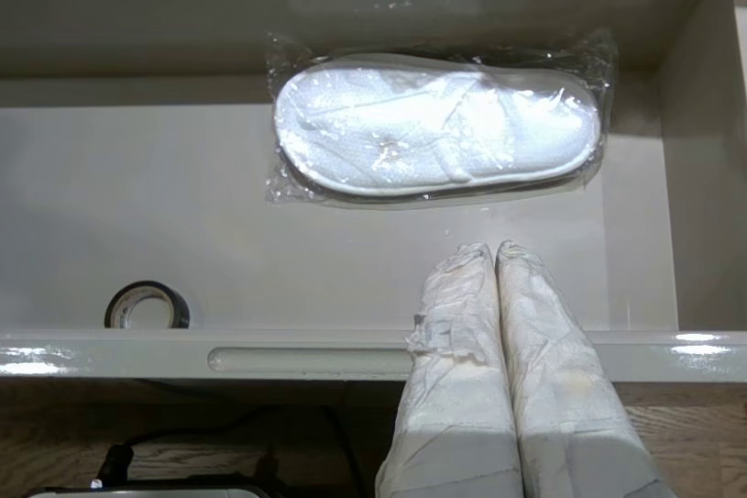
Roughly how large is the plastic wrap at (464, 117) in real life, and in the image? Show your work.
True span ≈ 28.4 cm
Edge pixels: (274, 121), (608, 115)
Apparent span = √((608 - 274)² + (121 - 115)²) = 334 px
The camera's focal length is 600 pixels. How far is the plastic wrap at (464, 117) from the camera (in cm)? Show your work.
Depth = focal length × true span / apparent span = 600 × 28.4 / 334 = 51.0 cm
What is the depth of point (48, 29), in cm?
48.8
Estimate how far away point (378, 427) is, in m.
0.849
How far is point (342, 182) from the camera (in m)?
0.503
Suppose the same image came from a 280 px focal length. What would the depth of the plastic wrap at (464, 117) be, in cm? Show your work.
Depth = focal length × true span / apparent span = 280 × 28.4 / 334 = 23.8 cm
